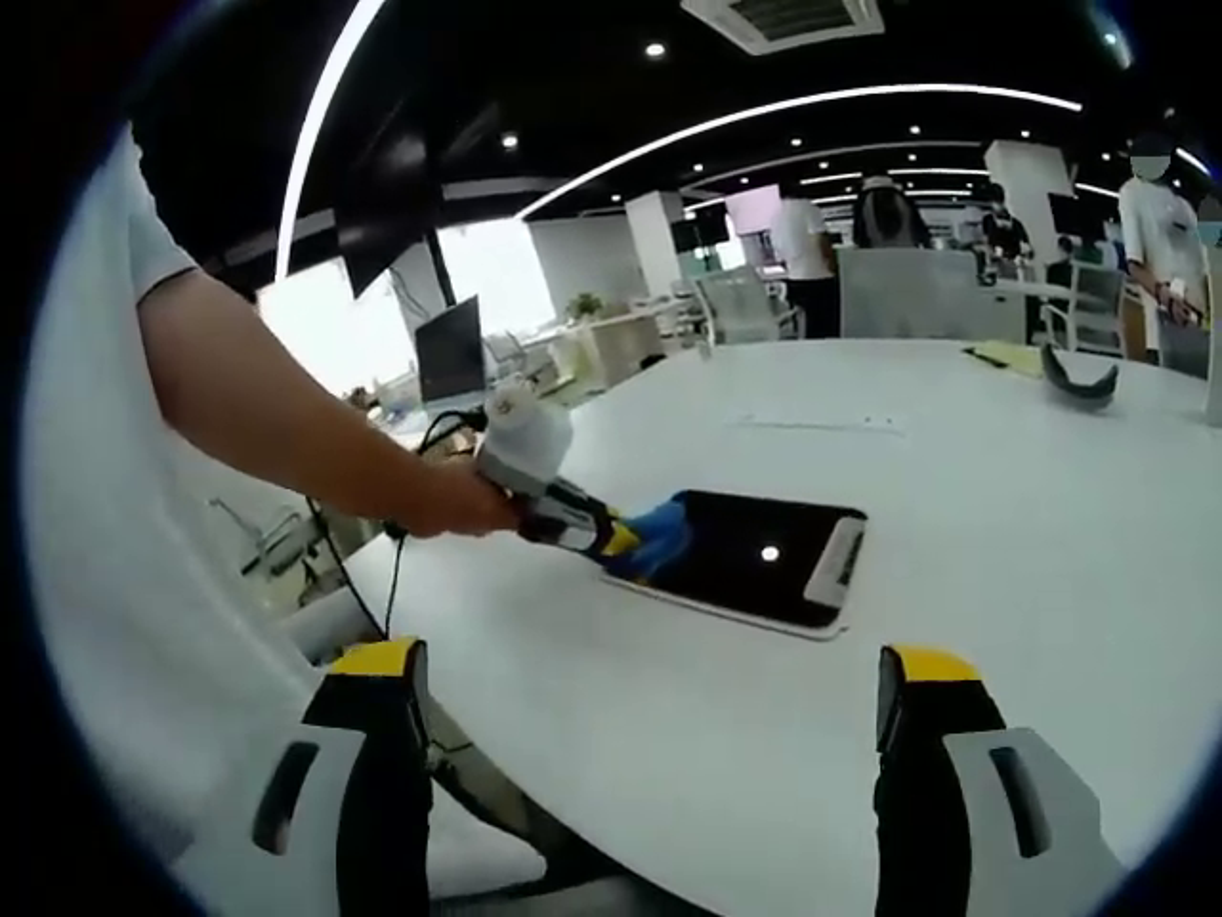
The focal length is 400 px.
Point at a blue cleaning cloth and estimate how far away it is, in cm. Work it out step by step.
Pixel: (663, 530)
Opposite edges: (606, 564), (687, 526)
Apparent size = √((687 - 606)² + (564 - 526)²) = 89 px
True size ≈ 9.3 cm
Distance from the camera = focal length × true size / apparent size = 400 × 9.3 / 89 = 41.8 cm
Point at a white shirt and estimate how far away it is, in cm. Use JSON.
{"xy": [799, 224], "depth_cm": 183.7}
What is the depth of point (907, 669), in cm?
7.6
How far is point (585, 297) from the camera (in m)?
4.308
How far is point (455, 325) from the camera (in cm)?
86.3
